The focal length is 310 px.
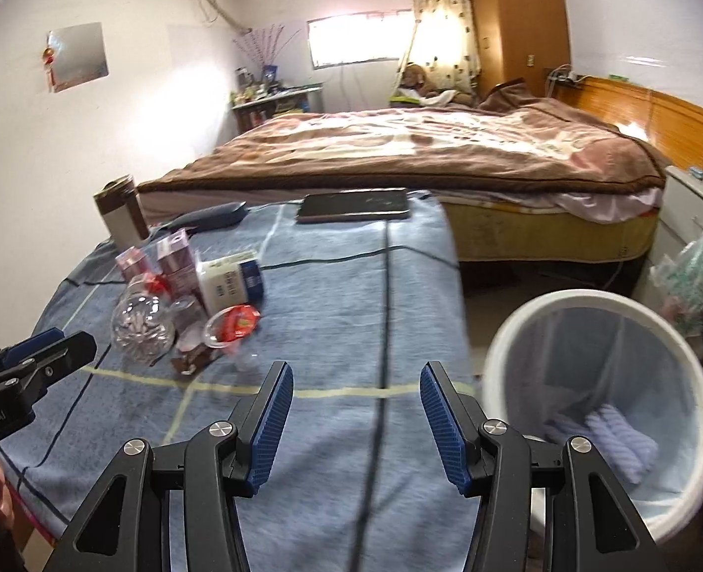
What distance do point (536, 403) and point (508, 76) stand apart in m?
2.141

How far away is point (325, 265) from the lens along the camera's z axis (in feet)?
1.059

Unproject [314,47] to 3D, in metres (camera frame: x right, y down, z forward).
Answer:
(-0.342, -2.183, 2.176)

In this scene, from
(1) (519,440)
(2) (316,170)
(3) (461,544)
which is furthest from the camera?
(2) (316,170)

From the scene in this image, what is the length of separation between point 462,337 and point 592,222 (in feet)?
2.335

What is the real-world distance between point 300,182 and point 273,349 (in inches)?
22.97

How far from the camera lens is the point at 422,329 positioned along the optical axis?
231mm

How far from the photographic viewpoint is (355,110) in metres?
2.515

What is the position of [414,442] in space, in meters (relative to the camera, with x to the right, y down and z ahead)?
(0.038, 0.094, 0.165)

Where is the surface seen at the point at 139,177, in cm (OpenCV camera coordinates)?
(-123.0, -63.8, 139.4)

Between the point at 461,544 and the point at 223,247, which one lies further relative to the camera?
the point at 223,247

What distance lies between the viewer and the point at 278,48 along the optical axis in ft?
7.150

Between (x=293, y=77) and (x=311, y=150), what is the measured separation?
2062 mm

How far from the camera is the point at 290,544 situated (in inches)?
4.73

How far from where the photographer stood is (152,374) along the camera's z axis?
232mm

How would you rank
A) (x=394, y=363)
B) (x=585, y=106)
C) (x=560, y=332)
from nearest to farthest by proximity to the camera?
(x=394, y=363) < (x=560, y=332) < (x=585, y=106)

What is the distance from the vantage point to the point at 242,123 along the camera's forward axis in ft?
7.737

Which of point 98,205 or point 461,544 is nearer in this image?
point 461,544

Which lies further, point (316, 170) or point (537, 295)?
point (537, 295)

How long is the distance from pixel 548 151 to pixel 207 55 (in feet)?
8.075

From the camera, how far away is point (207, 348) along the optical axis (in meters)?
0.239

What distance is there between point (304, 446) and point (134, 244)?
488 millimetres

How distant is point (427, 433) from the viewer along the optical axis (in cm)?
16.7
